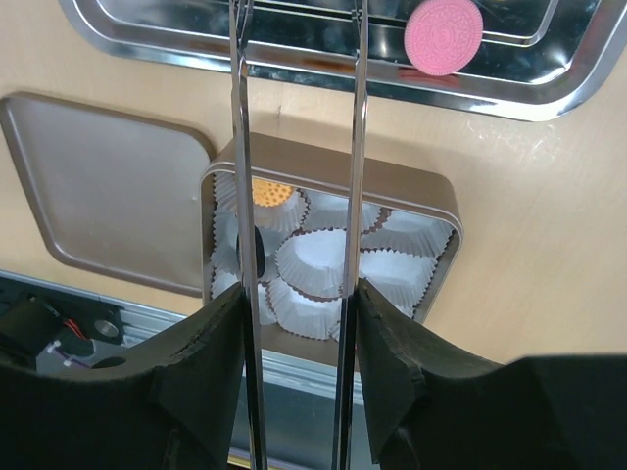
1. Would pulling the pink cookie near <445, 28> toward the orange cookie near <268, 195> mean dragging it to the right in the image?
No.
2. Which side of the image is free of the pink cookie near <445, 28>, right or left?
Left.
